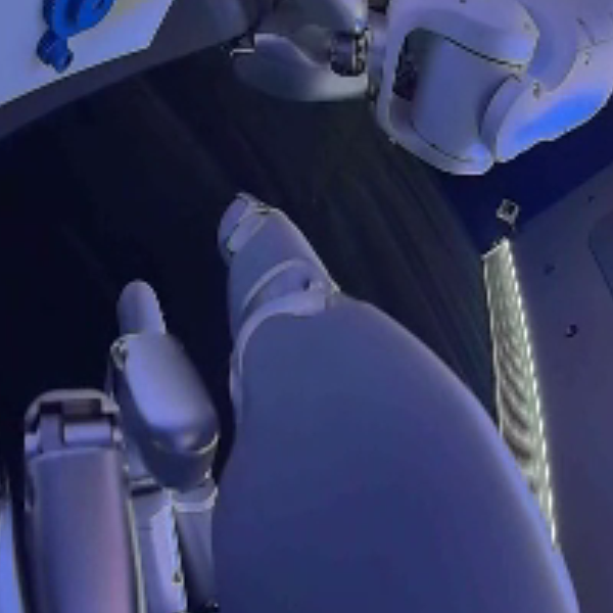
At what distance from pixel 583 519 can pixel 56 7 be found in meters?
1.71

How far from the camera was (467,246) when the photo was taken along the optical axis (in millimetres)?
2563

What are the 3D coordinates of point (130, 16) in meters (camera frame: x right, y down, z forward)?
(-0.147, -0.208, 0.312)

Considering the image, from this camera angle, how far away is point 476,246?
2714 millimetres

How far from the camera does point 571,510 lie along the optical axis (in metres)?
1.28

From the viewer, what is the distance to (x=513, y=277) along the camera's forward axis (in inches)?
95.52

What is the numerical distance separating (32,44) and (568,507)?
5.732 ft

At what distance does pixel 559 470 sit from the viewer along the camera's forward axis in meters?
1.43

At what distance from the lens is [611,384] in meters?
1.48

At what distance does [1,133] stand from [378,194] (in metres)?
1.62

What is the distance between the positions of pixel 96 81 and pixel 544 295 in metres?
2.34

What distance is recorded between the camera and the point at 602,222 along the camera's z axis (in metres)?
2.13

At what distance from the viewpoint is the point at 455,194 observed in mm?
2641

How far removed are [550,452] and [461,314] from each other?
69.6 cm

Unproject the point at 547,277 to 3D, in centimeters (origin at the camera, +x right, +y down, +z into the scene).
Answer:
(139.4, -16.3, 219.7)

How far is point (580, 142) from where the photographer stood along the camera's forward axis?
243.4 centimetres

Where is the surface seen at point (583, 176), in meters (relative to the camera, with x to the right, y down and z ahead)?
(1.913, -0.757, 2.495)

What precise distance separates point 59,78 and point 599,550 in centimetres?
166.9
